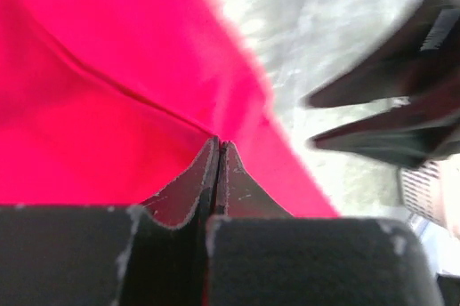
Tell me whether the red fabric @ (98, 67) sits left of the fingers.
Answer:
yes
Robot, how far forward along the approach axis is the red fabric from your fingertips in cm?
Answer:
7.7 centimetres
